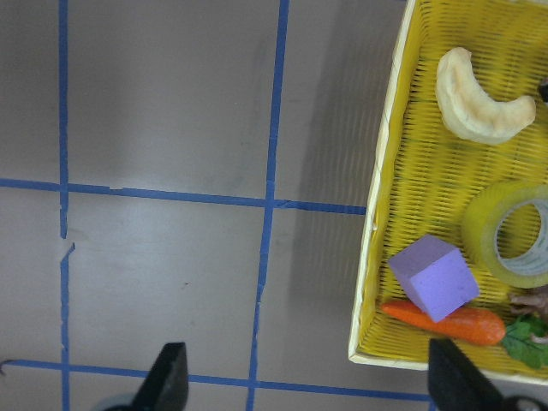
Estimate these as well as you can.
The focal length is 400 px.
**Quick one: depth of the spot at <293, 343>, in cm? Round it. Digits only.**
50

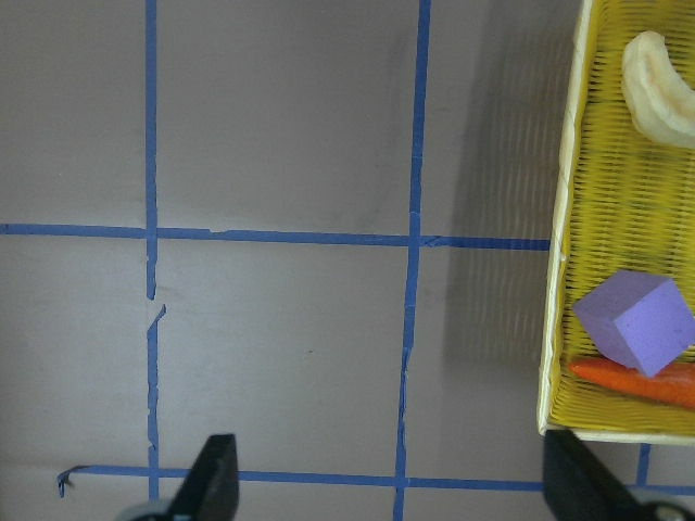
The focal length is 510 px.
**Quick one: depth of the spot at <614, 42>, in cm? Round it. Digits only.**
44

